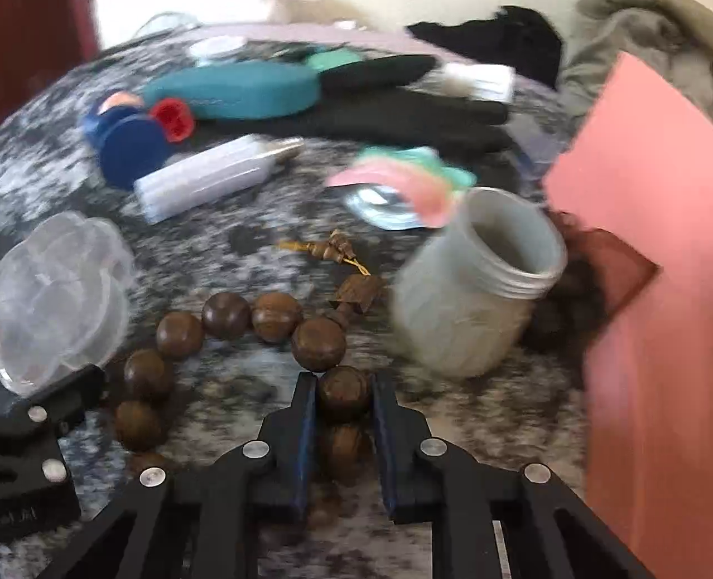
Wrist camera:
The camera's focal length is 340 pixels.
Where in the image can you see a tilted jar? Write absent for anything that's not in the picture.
<480, 286>

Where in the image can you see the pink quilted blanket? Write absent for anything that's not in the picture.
absent

